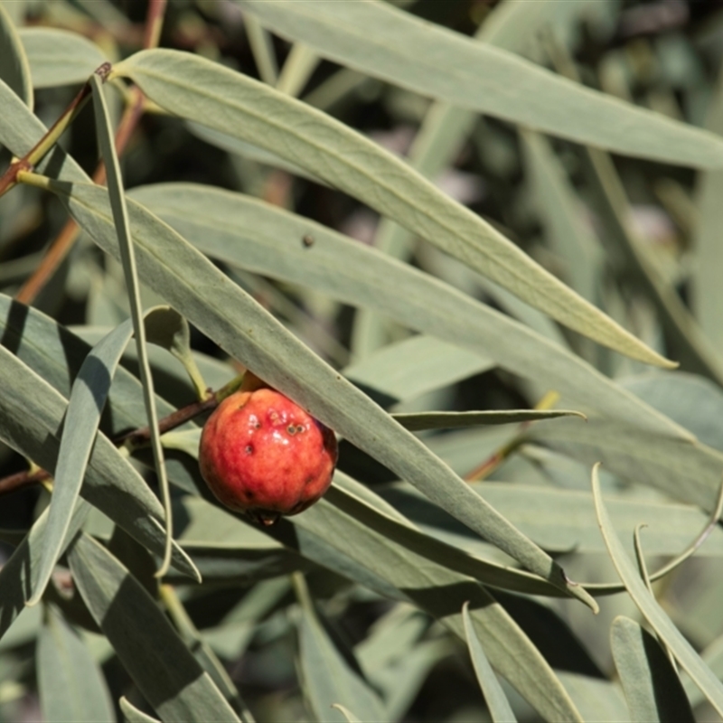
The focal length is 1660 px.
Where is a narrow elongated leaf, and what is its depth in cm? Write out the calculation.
Pixel: (384, 292)
Opposite edges: (140, 188), (687, 432)
Span in the image = √((687 - 140)² + (432 - 188)²) = 599 px
Real span ≈ 10.7 cm
Depth = focal length × real span / span in the image = 1660 × 10.7 / 599 = 29.7 cm
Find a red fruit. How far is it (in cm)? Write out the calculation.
Pixel: (266, 455)
Opposite edges: (206, 426), (327, 485)
Span in the image = √((327 - 206)² + (485 - 426)²) = 135 px
Real span ≈ 2.0 cm
Depth = focal length × real span / span in the image = 1660 × 2.0 / 135 = 24.6 cm
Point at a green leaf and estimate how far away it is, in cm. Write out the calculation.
Pixel: (362, 179)
Opposite edges: (141, 52), (665, 360)
Span in the image = √((665 - 141)² + (360 - 52)²) = 608 px
Real span ≈ 9.8 cm
Depth = focal length × real span / span in the image = 1660 × 9.8 / 608 = 26.8 cm
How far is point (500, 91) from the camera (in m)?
0.310
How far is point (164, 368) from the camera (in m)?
0.302
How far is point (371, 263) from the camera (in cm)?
29.8
